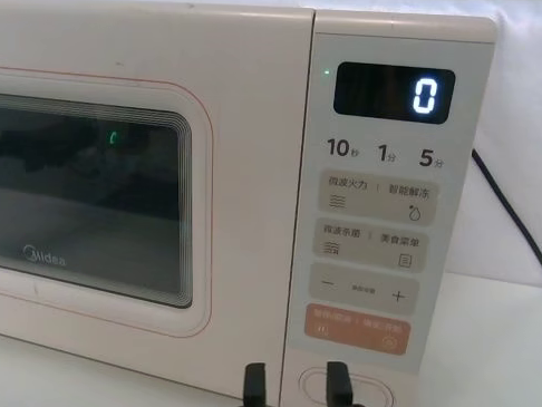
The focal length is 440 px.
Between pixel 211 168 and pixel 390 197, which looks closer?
pixel 390 197

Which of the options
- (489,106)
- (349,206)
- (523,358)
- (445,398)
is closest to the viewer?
(349,206)

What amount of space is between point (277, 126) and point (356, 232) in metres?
0.070

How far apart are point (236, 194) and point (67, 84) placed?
117 mm

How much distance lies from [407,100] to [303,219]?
80 millimetres

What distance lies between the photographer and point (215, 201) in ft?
0.834

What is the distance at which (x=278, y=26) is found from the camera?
0.216m

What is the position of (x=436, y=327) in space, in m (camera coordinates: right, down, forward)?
(0.164, 0.123, 0.423)

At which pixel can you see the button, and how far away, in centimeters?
[367,393], 26.1 centimeters

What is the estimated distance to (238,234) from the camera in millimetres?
256

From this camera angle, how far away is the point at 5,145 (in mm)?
290

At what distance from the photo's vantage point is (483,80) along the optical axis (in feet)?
0.648

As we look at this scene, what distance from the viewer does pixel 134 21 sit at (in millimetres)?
236

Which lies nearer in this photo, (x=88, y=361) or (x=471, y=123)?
(x=471, y=123)

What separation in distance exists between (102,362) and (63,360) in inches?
1.24

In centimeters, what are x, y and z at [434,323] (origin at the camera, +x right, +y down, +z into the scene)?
(16.3, 12.0, 42.7)

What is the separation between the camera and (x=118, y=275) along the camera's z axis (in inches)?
11.76

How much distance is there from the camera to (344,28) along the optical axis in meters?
0.208
